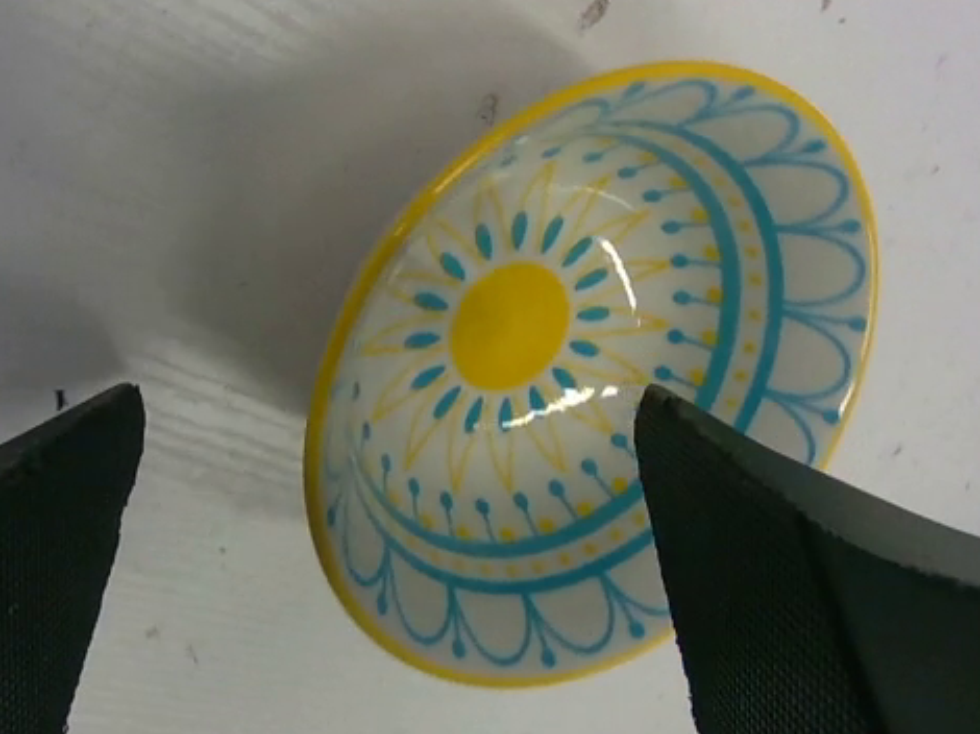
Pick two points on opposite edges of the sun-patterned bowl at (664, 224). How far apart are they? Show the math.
Actual size ≈ 11.1 cm
Edge pixels: (358, 622), (815, 110)
Size in the image = √((815 − 358)² + (622 − 110)²) = 686 px
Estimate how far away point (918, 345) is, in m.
0.271
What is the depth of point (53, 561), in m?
0.114
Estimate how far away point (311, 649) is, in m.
0.203
